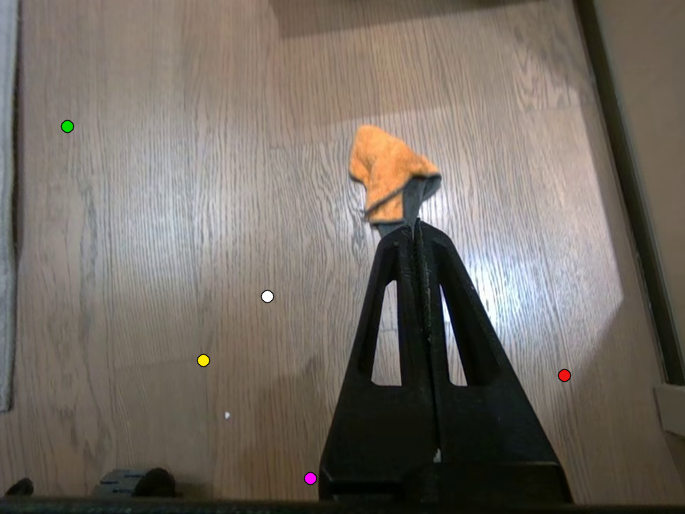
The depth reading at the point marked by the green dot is 759 millimeters.
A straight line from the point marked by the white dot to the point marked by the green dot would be 432 millimeters long.
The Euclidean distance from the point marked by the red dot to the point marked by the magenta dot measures 372 millimeters.
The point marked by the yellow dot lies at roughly 665 millimeters from the camera.
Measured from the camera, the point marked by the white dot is 672 millimeters away.
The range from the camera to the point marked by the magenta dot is 615 millimeters.
